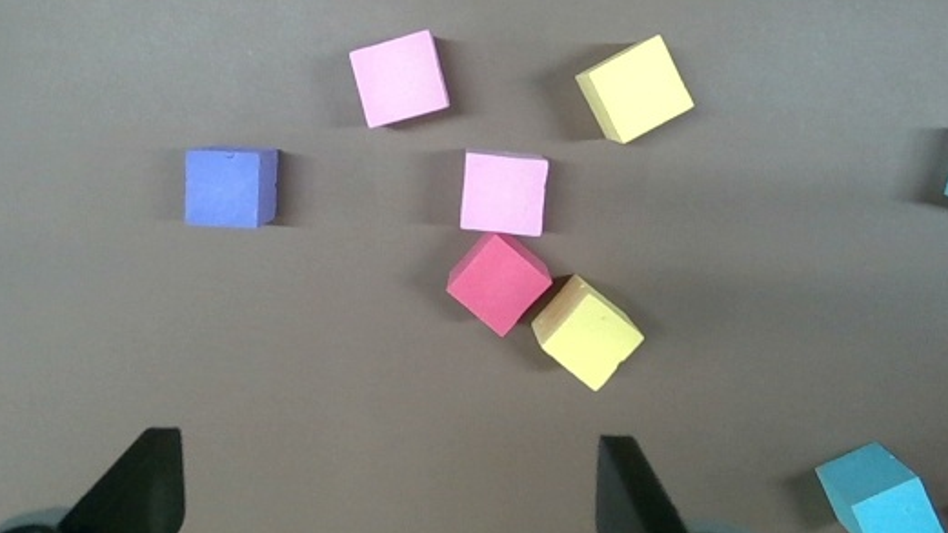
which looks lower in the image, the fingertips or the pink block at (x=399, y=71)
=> The fingertips
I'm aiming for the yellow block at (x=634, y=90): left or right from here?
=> Right
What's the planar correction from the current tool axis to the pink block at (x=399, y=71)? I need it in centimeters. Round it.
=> 2 cm to the left, then 13 cm up
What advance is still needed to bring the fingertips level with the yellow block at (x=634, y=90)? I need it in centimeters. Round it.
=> 37 cm
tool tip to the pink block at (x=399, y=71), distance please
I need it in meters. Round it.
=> 0.40 m
